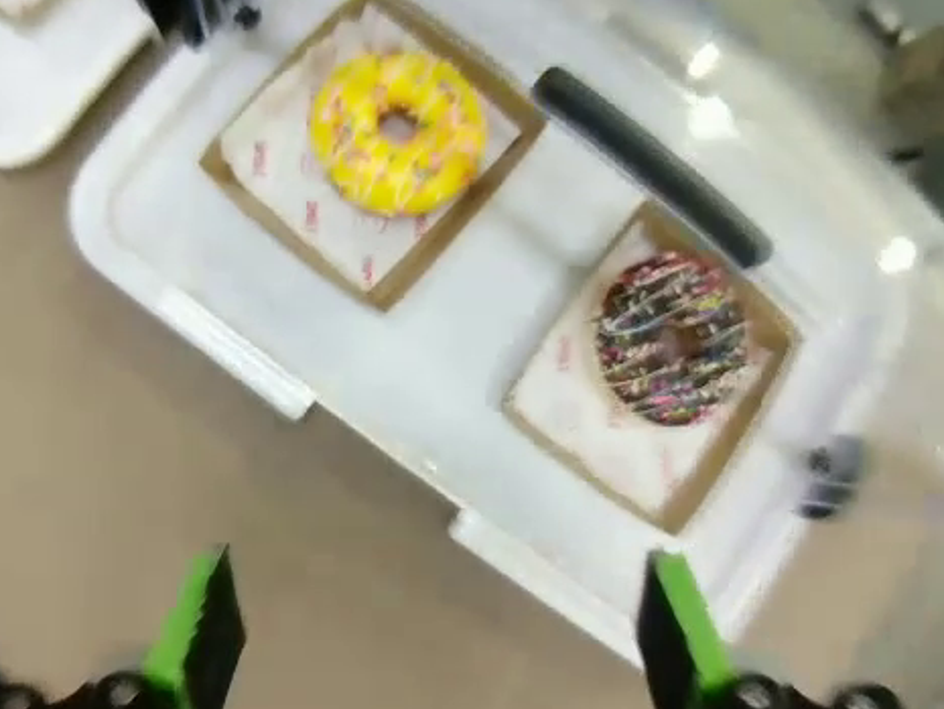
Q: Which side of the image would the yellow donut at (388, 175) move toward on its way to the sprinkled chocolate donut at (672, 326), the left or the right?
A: Right
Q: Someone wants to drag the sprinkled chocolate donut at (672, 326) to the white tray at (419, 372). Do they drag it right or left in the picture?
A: Left
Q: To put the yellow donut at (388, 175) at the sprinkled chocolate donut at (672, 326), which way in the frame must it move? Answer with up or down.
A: Down
